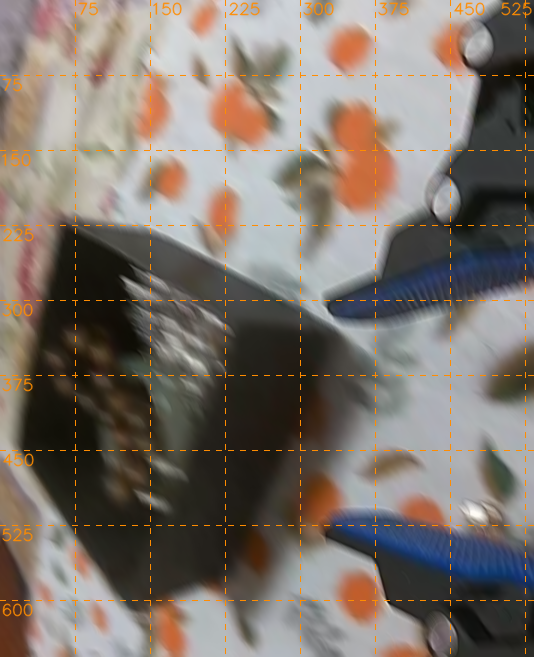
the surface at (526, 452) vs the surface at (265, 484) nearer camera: The surface at (526, 452)
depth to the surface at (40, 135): 1079 mm
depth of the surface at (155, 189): 275 mm
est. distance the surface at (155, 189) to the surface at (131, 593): 200 mm
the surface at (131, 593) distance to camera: 194 mm
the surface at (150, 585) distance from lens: 184 mm
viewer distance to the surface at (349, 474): 191 mm
